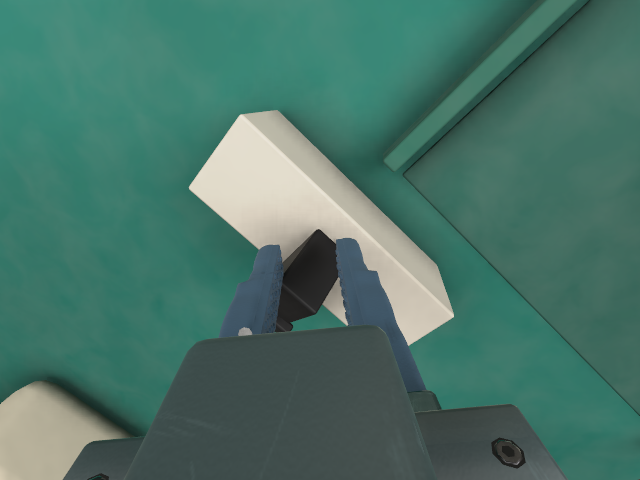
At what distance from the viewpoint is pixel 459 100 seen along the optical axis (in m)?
0.19

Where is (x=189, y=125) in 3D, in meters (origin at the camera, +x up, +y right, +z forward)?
(0.092, -0.105, 0.255)

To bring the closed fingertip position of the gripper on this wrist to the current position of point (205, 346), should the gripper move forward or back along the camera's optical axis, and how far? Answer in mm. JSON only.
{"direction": "back", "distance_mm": 121}

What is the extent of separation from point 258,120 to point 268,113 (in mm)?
28

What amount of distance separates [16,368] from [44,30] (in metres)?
0.44

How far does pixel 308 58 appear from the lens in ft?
0.72

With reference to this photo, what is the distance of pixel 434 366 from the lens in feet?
1.02

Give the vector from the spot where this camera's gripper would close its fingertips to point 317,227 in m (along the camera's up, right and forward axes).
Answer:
(0.016, 0.004, 0.025)

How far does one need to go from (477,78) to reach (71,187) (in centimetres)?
34.9

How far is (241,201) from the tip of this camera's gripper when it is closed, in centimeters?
6.0

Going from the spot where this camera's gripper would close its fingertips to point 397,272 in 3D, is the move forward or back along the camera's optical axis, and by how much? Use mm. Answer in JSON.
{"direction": "forward", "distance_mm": 28}

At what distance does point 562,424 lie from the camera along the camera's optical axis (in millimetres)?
314

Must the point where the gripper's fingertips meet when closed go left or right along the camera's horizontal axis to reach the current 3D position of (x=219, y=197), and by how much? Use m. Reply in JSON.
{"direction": "left", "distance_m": 0.057}

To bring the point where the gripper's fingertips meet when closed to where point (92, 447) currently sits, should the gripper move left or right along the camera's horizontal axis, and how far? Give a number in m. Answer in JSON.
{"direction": "left", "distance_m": 0.036}

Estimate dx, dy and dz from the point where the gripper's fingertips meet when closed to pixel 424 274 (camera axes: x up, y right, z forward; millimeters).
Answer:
(-15, 78, 49)

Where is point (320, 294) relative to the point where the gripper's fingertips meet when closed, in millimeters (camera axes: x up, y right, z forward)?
(-22, 6, 9)

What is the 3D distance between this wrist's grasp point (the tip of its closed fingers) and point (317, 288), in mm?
21

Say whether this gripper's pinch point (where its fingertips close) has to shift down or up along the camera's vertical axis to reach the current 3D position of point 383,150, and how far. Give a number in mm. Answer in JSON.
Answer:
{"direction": "up", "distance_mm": 76}

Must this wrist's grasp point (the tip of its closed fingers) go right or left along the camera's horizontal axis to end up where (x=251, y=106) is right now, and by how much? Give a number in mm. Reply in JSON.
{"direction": "left", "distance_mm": 46}

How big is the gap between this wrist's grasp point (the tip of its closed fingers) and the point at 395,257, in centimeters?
6.0
